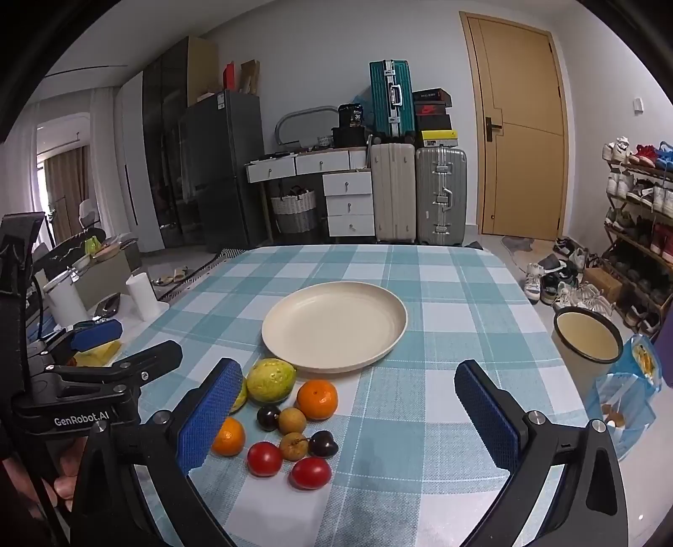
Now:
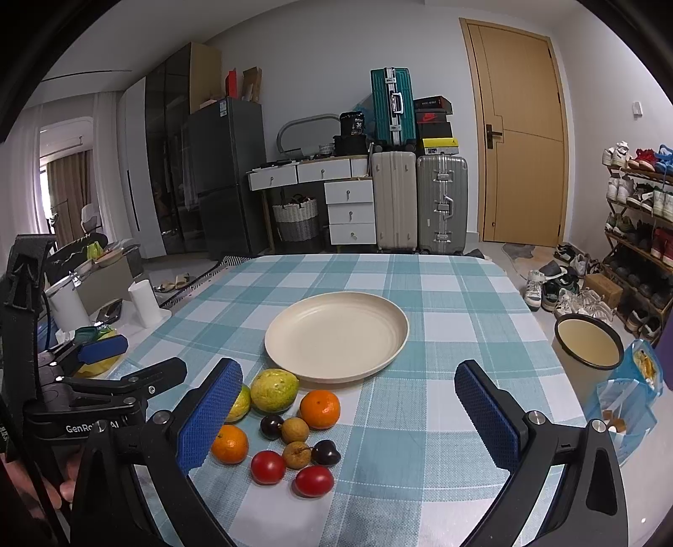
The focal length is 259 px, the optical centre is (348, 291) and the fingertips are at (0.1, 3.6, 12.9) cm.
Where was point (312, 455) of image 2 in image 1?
[309, 446]
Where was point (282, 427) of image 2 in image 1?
[279, 418]
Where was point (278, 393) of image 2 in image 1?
[275, 383]
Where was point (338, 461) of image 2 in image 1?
[336, 453]
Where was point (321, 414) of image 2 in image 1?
[319, 404]
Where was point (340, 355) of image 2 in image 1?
[337, 344]
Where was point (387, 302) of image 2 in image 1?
[385, 292]
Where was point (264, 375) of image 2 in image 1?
[260, 365]
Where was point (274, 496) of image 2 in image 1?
[271, 488]
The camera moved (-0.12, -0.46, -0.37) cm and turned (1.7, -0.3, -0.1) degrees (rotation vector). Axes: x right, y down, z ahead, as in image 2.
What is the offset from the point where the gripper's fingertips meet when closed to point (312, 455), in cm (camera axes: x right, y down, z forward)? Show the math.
Same point in image 1: (309, 446)
Lens distortion: too large to triangulate
Estimated depth ≈ 19.1 cm
Right of the camera ≈ -3.2 cm
Down from the camera ≈ 14.3 cm
Offset = (right, down, depth) − fingertips = (-3.2, 14.3, 19.1) − (0.1, 3.6, 12.9) = (-3.3, 10.7, 6.2) cm
Would the fingertips close on that exact spot? no
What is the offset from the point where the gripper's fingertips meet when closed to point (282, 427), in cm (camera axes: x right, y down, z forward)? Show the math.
Same point in image 1: (279, 418)
Lens distortion: too large to triangulate
Estimated depth ≈ 21.1 cm
Right of the camera ≈ -6.1 cm
Down from the camera ≈ 12.6 cm
Offset = (right, down, depth) − fingertips = (-6.1, 12.6, 21.1) − (0.1, 3.6, 12.9) = (-6.2, 9.0, 8.2) cm
Would the fingertips close on that exact spot? no
